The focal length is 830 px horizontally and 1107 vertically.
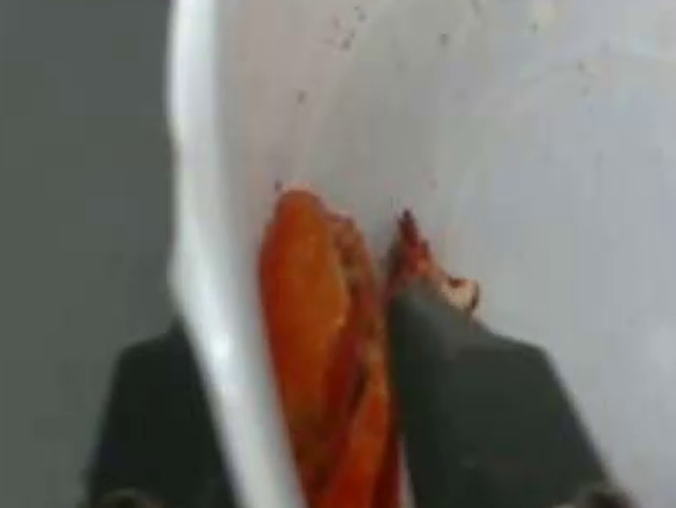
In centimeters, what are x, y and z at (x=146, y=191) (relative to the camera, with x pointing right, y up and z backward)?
(-4.2, 1.0, -18.0)

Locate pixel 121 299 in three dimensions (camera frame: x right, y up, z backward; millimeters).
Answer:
(-47, -7, -174)

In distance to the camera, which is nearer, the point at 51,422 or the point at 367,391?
the point at 367,391

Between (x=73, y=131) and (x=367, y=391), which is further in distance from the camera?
(x=73, y=131)

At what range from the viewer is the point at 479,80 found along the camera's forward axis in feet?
0.56

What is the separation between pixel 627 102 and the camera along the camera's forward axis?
0.18 m

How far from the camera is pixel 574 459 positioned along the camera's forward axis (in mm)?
95

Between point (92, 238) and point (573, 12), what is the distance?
0.348 ft

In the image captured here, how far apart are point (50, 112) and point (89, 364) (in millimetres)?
44

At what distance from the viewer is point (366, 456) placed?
0.397ft

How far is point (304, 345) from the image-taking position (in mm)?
121

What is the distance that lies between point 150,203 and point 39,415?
42 millimetres

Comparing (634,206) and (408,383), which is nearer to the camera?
(408,383)

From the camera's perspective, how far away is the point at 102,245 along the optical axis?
0.17m

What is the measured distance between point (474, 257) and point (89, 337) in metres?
0.08

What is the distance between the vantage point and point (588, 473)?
3.69 inches

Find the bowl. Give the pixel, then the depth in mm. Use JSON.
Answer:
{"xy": [658, 180], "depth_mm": 180}

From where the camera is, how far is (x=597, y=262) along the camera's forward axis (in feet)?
0.57
